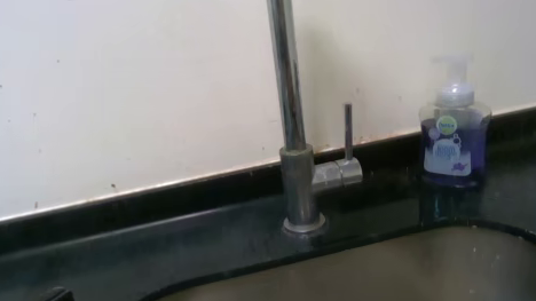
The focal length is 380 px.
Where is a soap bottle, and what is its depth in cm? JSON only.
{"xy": [454, 118], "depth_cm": 48.4}
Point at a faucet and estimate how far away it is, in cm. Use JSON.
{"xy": [308, 179], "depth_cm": 42.4}
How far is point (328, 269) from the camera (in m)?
0.417
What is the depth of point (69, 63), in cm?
43.2
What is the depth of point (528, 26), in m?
0.541
